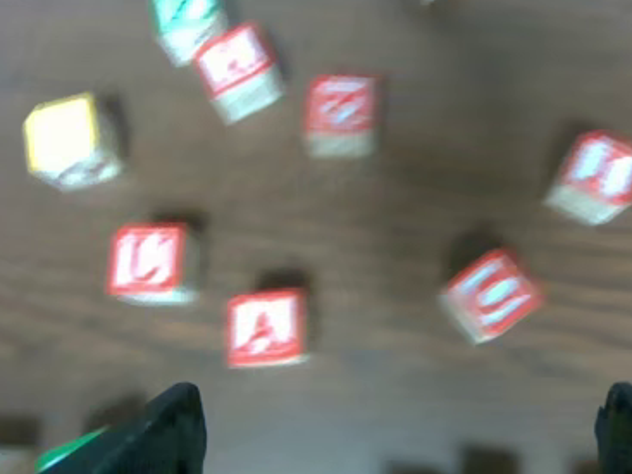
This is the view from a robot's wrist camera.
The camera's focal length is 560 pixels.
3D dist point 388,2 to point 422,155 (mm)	99
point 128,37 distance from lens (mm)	339
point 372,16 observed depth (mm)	320
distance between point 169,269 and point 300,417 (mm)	92
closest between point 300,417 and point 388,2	point 300,417
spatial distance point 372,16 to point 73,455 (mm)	297
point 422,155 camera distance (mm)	294
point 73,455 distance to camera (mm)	74
